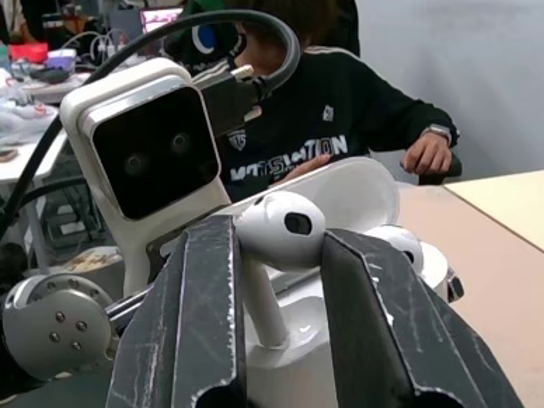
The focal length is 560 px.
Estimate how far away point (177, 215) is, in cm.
20.0
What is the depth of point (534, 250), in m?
0.555
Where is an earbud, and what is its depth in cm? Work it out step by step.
Location: (282, 227)
Endpoints: (280, 192), (280, 269)
Apparent size = 269 - 192 = 77 px
Physical size ≈ 1.4 cm
Depth = focal length · physical size / apparent size = 560 · 1.4 / 77 = 10.2 cm
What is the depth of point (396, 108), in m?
1.133
